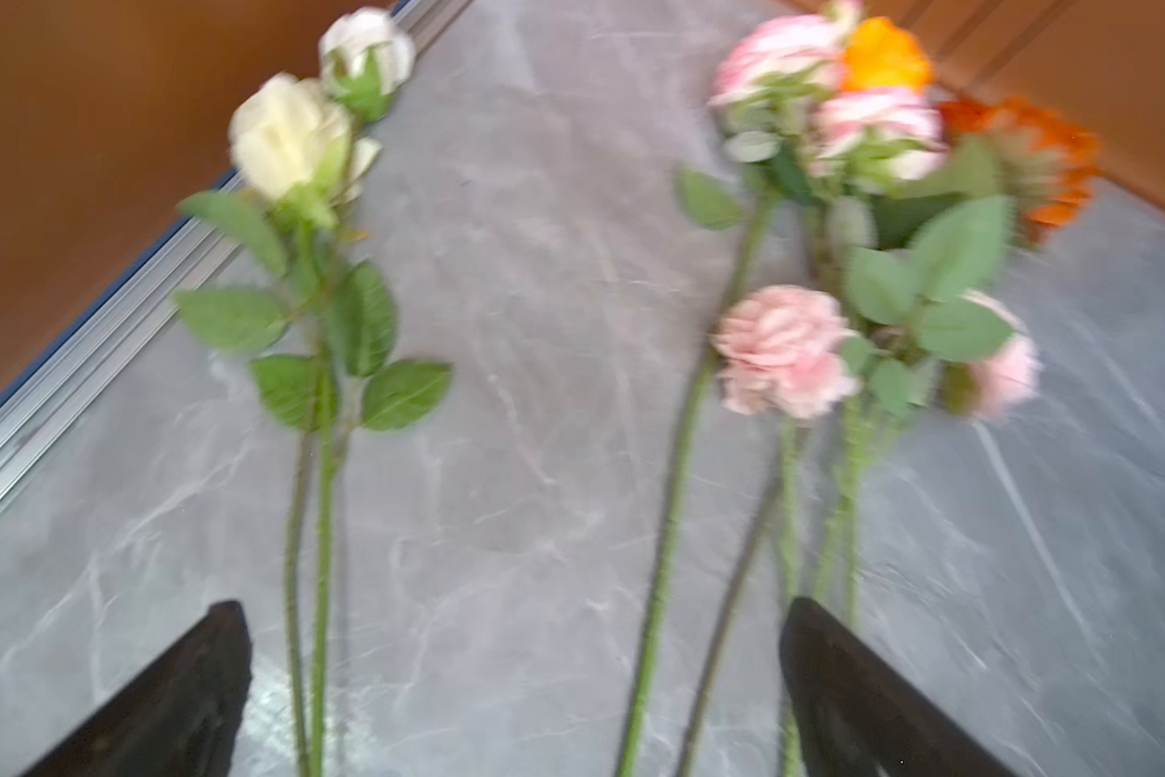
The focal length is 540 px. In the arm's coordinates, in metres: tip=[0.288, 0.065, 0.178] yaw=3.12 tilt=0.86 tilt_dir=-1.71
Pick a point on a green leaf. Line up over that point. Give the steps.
Green leaf: at (404, 392)
Spot straight below the gripper: (462, 584)
Gap right in the picture: about -0.032 m
Gap up in the picture: about 0.083 m
Picture right, in the arm's axes = (cos(yaw), sin(yaw)) = (cos(3.12), sin(3.12)) = (-1.000, 0.022)
Picture up, in the arm's axes = (-sin(yaw), cos(yaw)) = (-0.022, -1.000)
Move = gap right * picture right + gap up * picture up = -0.032 * (-1.000, 0.022) + 0.083 * (-0.022, -1.000) = (0.030, -0.084) m
New position = tip + move = (0.288, 0.065) + (0.030, -0.084) = (0.318, -0.019) m
Distance to move = sqrt(0.030^2 + (-0.084)^2) = 0.089 m
Lined up to begin with (within 0.02 m)? 0.089 >= 0.02, so no
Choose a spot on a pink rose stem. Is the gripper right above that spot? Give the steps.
Pink rose stem: at (767, 199)
Spot straight below the gripper: (462, 584)
Gap right in the picture: about 0.194 m
Gap up in the picture: about 0.215 m
Picture right, in the arm's axes = (cos(yaw), sin(yaw)) = (cos(3.12), sin(3.12)) = (-1.000, 0.022)
Picture up, in the arm's axes = (-sin(yaw), cos(yaw)) = (-0.022, -1.000)
Move = gap right * picture right + gap up * picture up = 0.194 * (-1.000, 0.022) + 0.215 * (-0.022, -1.000) = (-0.199, -0.211) m
New position = tip + move = (0.288, 0.065) + (-0.199, -0.211) = (0.089, -0.146) m
Distance to move = sqrt((-0.199)^2 + (-0.211)^2) = 0.290 m
Lined up (within 0.02 m)? 0.290 >= 0.02, so no
